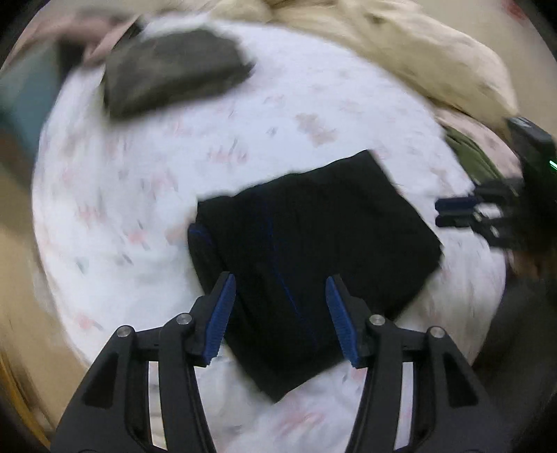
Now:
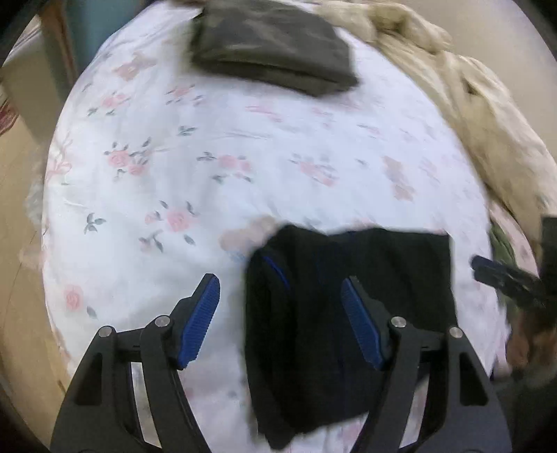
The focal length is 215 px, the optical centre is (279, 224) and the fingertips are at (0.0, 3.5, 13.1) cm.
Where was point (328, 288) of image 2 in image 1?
[261, 242]
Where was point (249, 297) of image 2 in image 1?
[196, 268]
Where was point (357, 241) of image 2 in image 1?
[267, 191]
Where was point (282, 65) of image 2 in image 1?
[178, 88]
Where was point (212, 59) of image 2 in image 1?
[124, 109]
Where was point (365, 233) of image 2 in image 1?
[274, 182]
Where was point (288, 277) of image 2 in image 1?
[212, 239]
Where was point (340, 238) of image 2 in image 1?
[247, 194]
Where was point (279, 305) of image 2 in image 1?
[212, 262]
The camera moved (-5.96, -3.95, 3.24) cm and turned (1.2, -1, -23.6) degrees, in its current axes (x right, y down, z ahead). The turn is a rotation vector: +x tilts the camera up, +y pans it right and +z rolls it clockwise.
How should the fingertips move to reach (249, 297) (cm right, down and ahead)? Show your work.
Same point in image 1: (196, 268)
Lens distortion: too large to triangulate
Estimated depth ≈ 14.7 cm
Right of the camera ≈ -2.2 cm
Down from the camera ≈ 5.2 cm
Offset = (right, down, depth) - fingertips = (-2.2, 5.2, 14.7) - (0.0, 3.5, 13.1) = (-2.2, 1.7, 1.6) cm
Is that point where the fingertips would close? no
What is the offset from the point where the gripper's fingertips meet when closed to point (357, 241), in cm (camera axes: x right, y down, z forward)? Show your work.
Same point in image 1: (267, 191)
Lens distortion: small
With the camera's turn undone = (267, 191) rotated by (-1.2, 1, 23.6) degrees = (284, 194)
Shift in x = 284 - 357 = -73 px
Pixels from centre = 284 - 279 = 5 px
Depth = (focal length * move right - pixels from centre * move ahead) / shift = (215 * (-5.96) - 5 * 3.24) / (-73) = (-1281.4 - 16.2) / (-73) = -1297.6 / (-73) = 17.8 cm
Right of the camera ≈ 6.7 cm
Down from the camera ≈ 1.5 cm
Offset = (right, down, depth) - fingertips = (6.7, 1.5, 17.8) - (0.0, 3.5, 13.1) = (6.7, -2.0, 4.7) cm
Is that point where the fingertips would close? no
